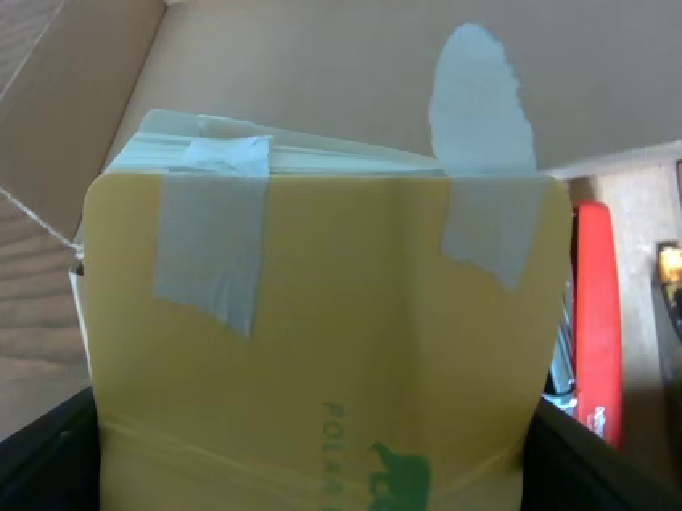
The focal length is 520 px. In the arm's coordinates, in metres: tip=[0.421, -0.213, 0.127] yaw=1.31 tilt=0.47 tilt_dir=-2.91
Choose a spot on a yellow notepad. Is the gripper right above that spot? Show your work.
Yellow notepad: pixel (349, 415)
Going straight down, the gripper lands at: (298, 417)
Gap right in the picture ≈ 0.012 m
Gap up in the picture ≈ 0.008 m
Picture right, in the arm's axes = (cos(yaw), sin(yaw)) = (cos(1.31), sin(1.31)) = (0.258, 0.966)
Picture up, in the arm's axes = (-sin(yaw), cos(yaw)) = (-0.966, 0.258)
Move = gap right × picture right + gap up × picture up = 0.012 × (0.258, 0.966) + 0.008 × (-0.966, 0.258) = (-0.005, 0.014) m
Target = tip + move = (0.421, -0.213) + (-0.005, 0.014) = (0.416, -0.199) m
Length of the move = √((-0.005)² + 0.014²) = 0.015 m
Lined up (within 0.02 m)? 0.015 < 0.02, so yes
